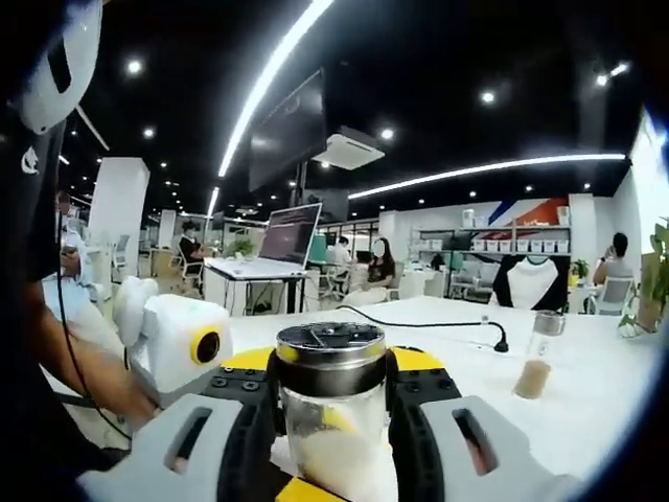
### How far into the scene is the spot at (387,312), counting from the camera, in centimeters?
Somewhere near 83.3 cm.

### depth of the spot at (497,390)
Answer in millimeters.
Depth: 207 mm.

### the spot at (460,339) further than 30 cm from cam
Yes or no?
yes

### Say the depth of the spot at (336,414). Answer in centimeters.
7.8 cm or so.

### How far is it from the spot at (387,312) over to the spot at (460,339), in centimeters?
Approximately 39.0 cm.

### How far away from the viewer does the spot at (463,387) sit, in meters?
The spot at (463,387) sits about 0.243 m away.

